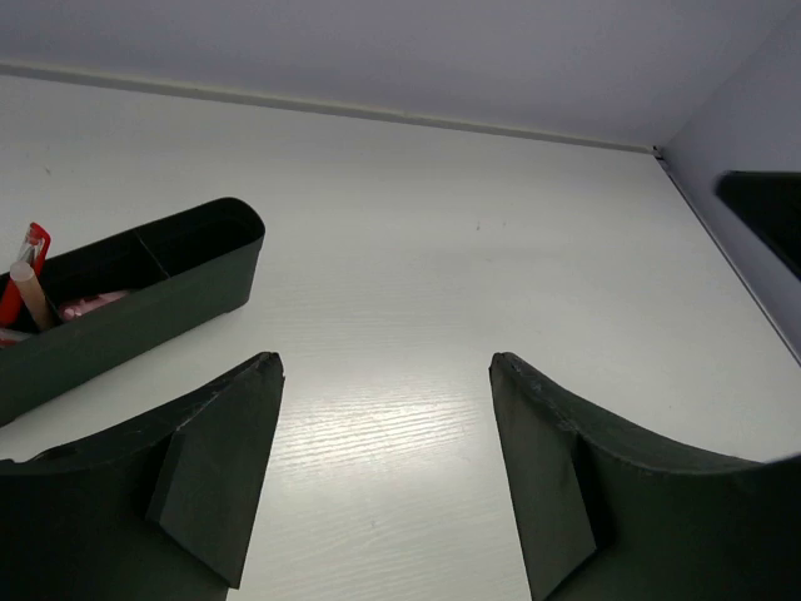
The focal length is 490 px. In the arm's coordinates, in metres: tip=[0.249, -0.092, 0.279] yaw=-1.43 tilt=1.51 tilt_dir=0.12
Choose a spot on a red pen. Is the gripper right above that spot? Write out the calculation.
Red pen: pixel (38, 238)
Going straight down, the gripper lands at: (280, 534)
Gap right in the image ~ -0.180 m
Gap up in the image ~ 0.134 m
Image right, in the arm's axes = (cos(yaw), sin(yaw)) = (cos(-1.43), sin(-1.43)) = (0.140, -0.990)
Image up, in the arm's axes = (-sin(yaw), cos(yaw)) = (0.990, 0.140)
Move = gap right * image right + gap up * image up = -0.180 * (0.140, -0.990) + 0.134 * (0.990, 0.140) = (0.107, 0.197) m
New position = tip + move = (0.249, -0.092) + (0.107, 0.197) = (0.356, 0.105) m
Length of the move = sqrt(0.107**2 + 0.197**2) = 0.224 m
Lined up (within 0.02 m)? 0.224 >= 0.02, so no
